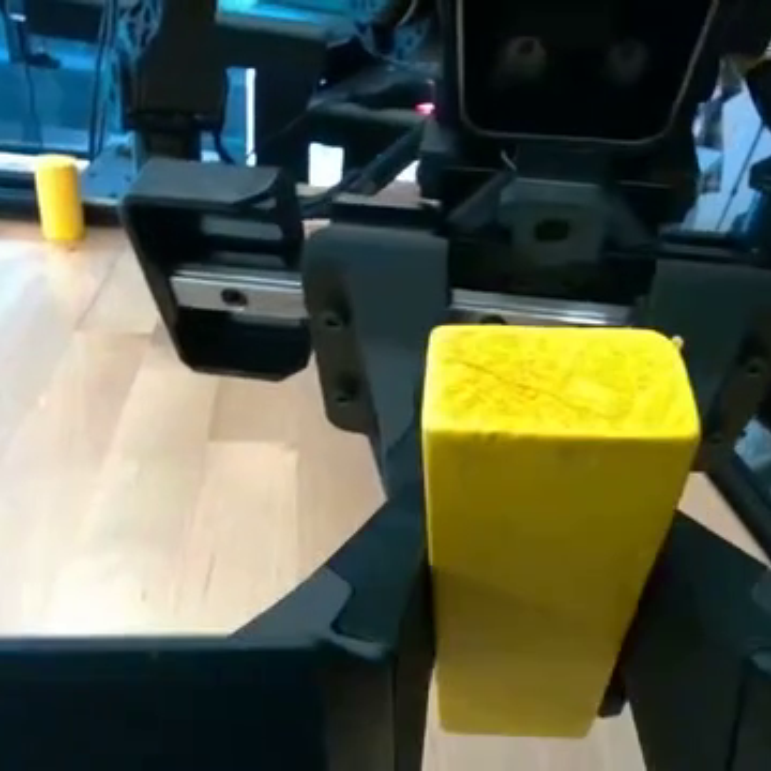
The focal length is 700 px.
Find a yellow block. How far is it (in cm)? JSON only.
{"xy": [557, 405], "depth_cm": 6.3}
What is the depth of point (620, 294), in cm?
14.5
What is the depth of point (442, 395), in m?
0.064
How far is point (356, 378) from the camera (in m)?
0.150
